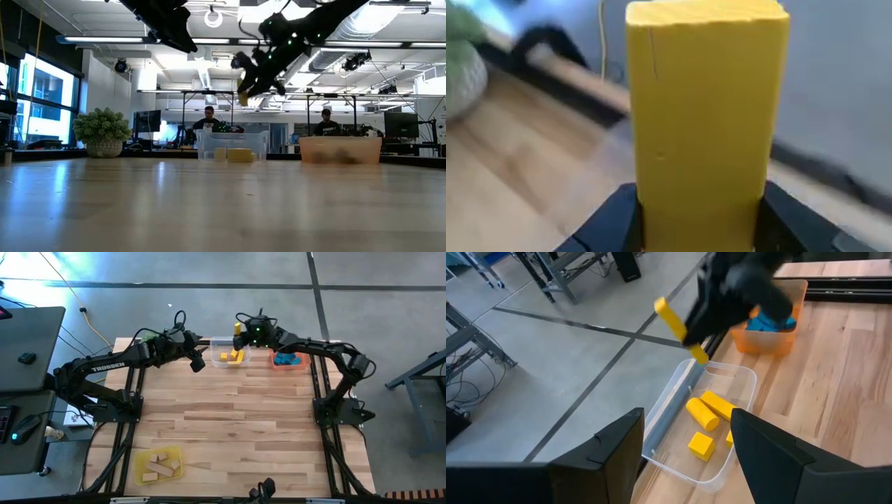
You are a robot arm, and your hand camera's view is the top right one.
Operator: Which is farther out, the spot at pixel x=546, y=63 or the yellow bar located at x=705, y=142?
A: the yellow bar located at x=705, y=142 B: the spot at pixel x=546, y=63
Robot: B
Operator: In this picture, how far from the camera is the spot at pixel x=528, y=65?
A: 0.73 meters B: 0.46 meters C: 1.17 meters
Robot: B
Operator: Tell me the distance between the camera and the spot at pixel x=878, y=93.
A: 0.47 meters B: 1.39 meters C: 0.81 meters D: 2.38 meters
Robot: B
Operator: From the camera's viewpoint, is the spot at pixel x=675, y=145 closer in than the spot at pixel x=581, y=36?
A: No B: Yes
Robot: B
